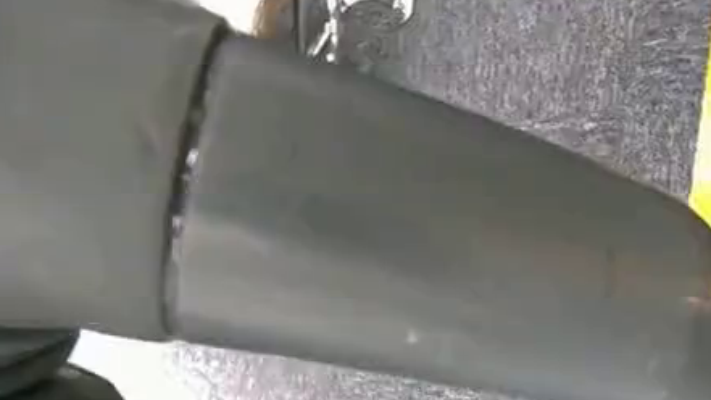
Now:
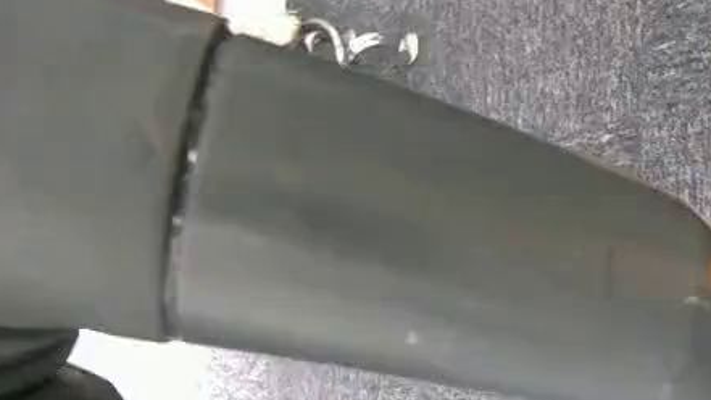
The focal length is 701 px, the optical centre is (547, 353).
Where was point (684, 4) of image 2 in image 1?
[679, 3]
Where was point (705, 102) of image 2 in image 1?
[687, 104]
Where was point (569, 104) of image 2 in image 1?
[557, 86]
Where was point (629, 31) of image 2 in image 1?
[622, 22]
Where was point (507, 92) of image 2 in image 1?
[496, 66]
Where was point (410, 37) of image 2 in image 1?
out of view
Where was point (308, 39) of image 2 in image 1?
out of view
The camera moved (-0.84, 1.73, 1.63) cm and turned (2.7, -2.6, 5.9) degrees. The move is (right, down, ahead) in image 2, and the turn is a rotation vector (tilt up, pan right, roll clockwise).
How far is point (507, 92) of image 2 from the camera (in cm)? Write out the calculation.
In image 1: (496, 66)
Lens distortion: small
With the camera's turn undone = (496, 66) rotated by (-2.7, 2.6, -5.9) degrees = (502, 110)
Shift in y = 110 - 92 = 18 px
Pixels from centre = 110 - 353 = -243 px
Depth = (focal length × move down - pixels from centre × move ahead) / shift = (701 × 1.73 - (-243) × 1.63) / 18 = (1212.73 - (-396.09)) / 18 = 1608.82 / 18 = 89.4 cm
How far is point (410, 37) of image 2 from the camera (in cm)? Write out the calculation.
In image 1: out of view, so can't triangulate
Depth by eye ≈ 102.9 cm
